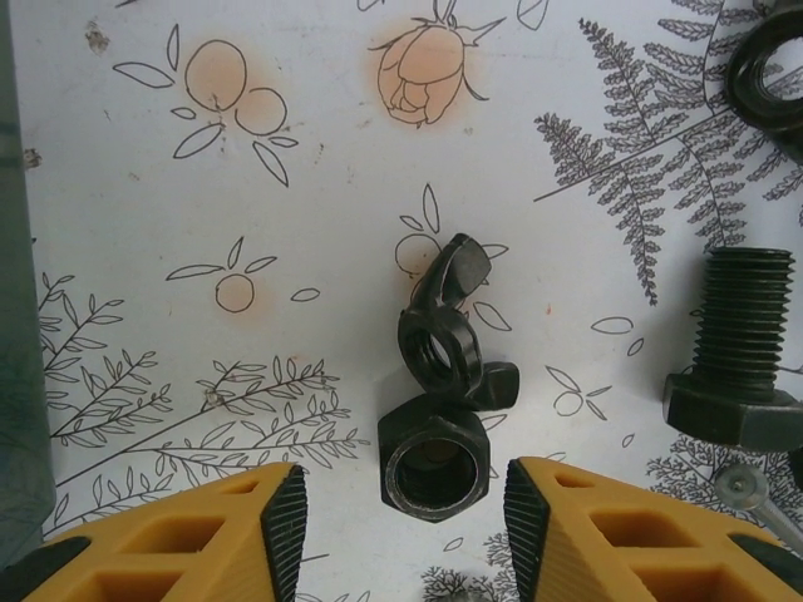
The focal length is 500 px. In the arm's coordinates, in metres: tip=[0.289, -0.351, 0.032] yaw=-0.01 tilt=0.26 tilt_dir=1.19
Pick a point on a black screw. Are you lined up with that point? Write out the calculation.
Black screw: at (740, 364)
Going straight down, the gripper lands at: (401, 459)
Offset right in the picture ≈ 0.070 m
Offset up in the picture ≈ 0.019 m
Picture right, in the arm's axes = (cos(yaw), sin(yaw)) = (cos(-0.01), sin(-0.01)) = (1.000, -0.010)
Picture up, in the arm's axes = (-sin(yaw), cos(yaw)) = (0.010, 1.000)
Move = offset right × picture right + offset up × picture up = 0.070 × (1.000, -0.010) + 0.019 × (0.010, 1.000) = (0.070, 0.018) m
Target = tip + move = (0.289, -0.351) + (0.070, 0.018) = (0.359, -0.333) m
Distance to move = √(0.070² + 0.018²) = 0.072 m
Lined up (within 0.02 m)? 0.072 ≥ 0.02, so no
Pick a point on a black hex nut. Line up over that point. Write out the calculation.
Black hex nut: at (433, 458)
Going straight down, the gripper lands at: (401, 459)
Offset right in the picture ≈ 0.008 m
Offset up in the picture ≈ -0.007 m
Picture right, in the arm's axes = (cos(yaw), sin(yaw)) = (cos(-0.01), sin(-0.01)) = (1.000, -0.010)
Picture up, in the arm's axes = (-sin(yaw), cos(yaw)) = (0.010, 1.000)
Move = offset right × picture right + offset up × picture up = 0.008 × (1.000, -0.010) + (-0.007) × (0.010, 1.000) = (0.008, -0.007) m
Target = tip + move = (0.289, -0.351) + (0.008, -0.007) = (0.297, -0.358) m
Distance to move = √(0.008² + (-0.007)²) = 0.011 m
Lined up to begin with (within 0.02 m)? 0.011 < 0.02, so yes
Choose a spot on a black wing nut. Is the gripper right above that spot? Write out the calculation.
Black wing nut: at (449, 336)
Going straight down, the gripper lands at: (401, 459)
Offset right in the picture ≈ 0.009 m
Offset up in the picture ≈ 0.028 m
Picture right, in the arm's axes = (cos(yaw), sin(yaw)) = (cos(-0.01), sin(-0.01)) = (1.000, -0.010)
Picture up, in the arm's axes = (-sin(yaw), cos(yaw)) = (0.010, 1.000)
Move = offset right × picture right + offset up × picture up = 0.009 × (1.000, -0.010) + 0.028 × (0.010, 1.000) = (0.009, 0.028) m
Target = tip + move = (0.289, -0.351) + (0.009, 0.028) = (0.298, -0.323) m
Distance to move = √(0.009² + 0.028²) = 0.029 m
Lined up (within 0.02 m)? 0.029 ≥ 0.02, so no
